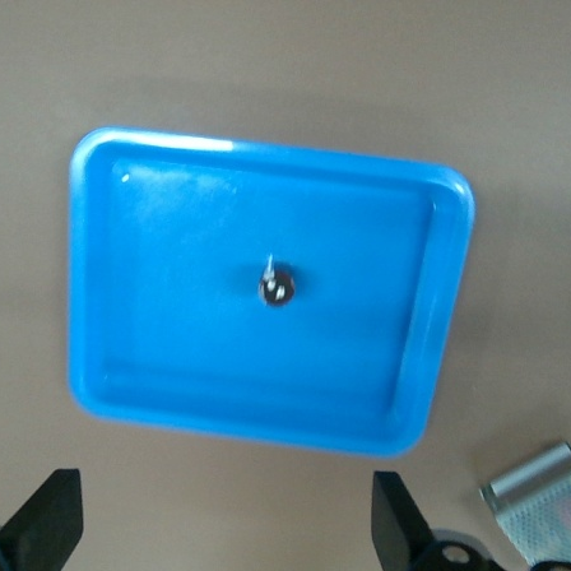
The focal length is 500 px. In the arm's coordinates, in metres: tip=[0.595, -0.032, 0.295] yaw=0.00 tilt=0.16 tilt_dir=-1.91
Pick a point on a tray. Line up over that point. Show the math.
Tray: at (265, 151)
Going straight down, the gripper lands at: (263, 300)
Gap right in the picture ~ 0.005 m
Gap up in the picture ~ 0.130 m
Picture right, in the arm's axes = (cos(yaw), sin(yaw)) = (cos(0.00), sin(0.00)) = (1.000, 0.000)
Picture up, in the arm's axes = (-sin(yaw), cos(yaw)) = (0.000, 1.000)
Move = gap right * picture right + gap up * picture up = 0.005 * (1.000, 0.000) + 0.130 * (0.000, 1.000) = (0.005, 0.130) m
New position = tip + move = (0.595, -0.032) + (0.005, 0.130) = (0.600, 0.098) m
Distance to move = sqrt(0.005**2 + 0.130**2) = 0.130 m
Lined up to begin with (within 0.02 m)? 0.130 >= 0.02, so no
